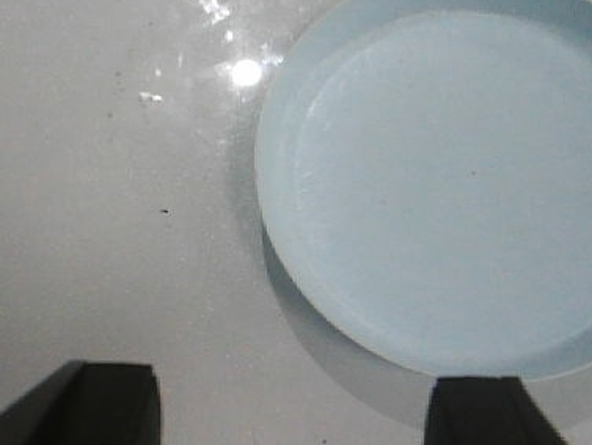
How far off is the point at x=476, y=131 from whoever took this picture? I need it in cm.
34.3cm
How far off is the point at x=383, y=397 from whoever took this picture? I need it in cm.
30.5cm
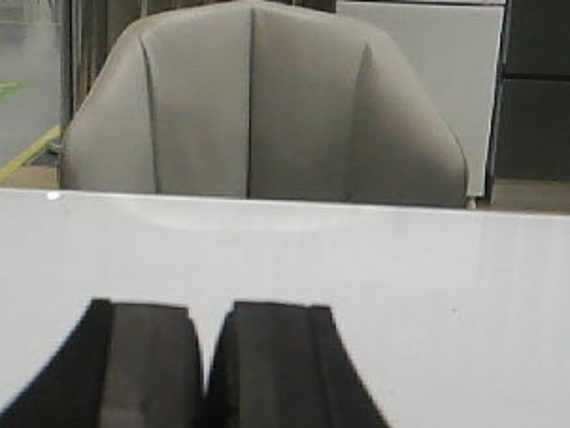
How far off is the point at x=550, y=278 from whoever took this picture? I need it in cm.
76.9cm
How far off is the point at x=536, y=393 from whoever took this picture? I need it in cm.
58.4cm
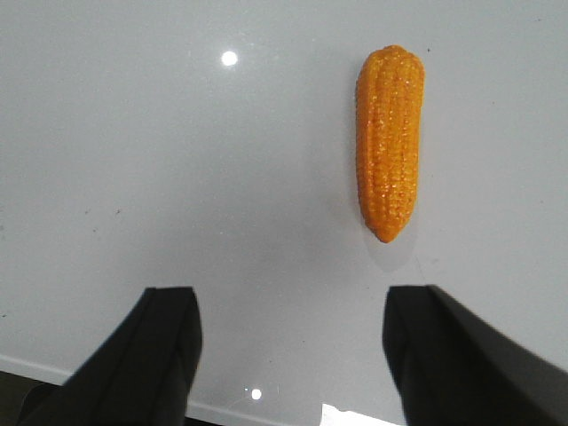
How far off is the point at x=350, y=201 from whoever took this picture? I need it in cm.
32.1cm
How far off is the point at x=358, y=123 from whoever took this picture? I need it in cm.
30.7cm
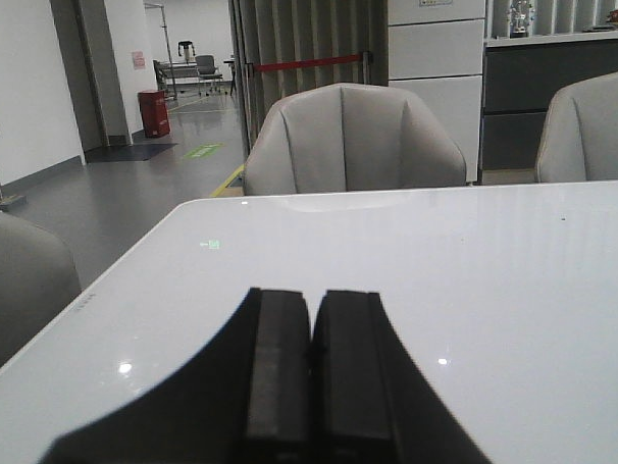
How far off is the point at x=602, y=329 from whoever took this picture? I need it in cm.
45.7cm
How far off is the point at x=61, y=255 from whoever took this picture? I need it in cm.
74.5cm
